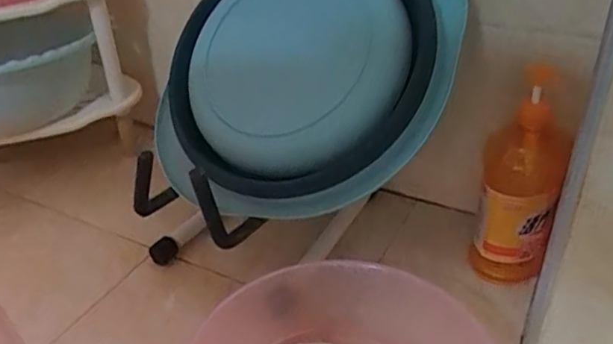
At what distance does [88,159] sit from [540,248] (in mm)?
742

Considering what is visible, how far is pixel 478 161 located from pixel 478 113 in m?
0.108

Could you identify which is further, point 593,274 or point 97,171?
point 97,171

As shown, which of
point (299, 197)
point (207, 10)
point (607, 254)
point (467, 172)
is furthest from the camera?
point (467, 172)

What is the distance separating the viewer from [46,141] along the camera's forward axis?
997 millimetres

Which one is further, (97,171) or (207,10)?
(97,171)

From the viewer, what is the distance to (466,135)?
754mm

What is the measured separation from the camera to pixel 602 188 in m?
0.502

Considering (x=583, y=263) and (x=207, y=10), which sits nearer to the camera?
(x=583, y=263)

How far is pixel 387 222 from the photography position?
2.840 ft

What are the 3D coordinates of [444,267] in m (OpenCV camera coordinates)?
(0.194, 0.135, 0.799)

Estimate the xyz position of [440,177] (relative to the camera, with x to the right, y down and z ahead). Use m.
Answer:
(0.201, 0.009, 0.851)

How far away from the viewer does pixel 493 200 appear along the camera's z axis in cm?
66.1

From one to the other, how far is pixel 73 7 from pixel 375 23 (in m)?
0.546

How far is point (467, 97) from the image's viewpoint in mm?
690

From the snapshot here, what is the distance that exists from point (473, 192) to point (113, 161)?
0.606 m

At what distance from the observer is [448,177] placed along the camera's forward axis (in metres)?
0.840

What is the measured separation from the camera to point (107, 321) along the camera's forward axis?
673mm

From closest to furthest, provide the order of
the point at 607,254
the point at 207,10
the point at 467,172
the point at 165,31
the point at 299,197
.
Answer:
the point at 607,254 < the point at 299,197 < the point at 207,10 < the point at 467,172 < the point at 165,31

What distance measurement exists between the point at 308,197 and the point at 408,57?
0.186 metres

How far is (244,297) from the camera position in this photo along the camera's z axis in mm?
706

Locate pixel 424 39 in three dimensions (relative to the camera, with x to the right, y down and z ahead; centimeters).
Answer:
(12.2, -13.7, 59.1)

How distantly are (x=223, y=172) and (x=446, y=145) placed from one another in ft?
1.074
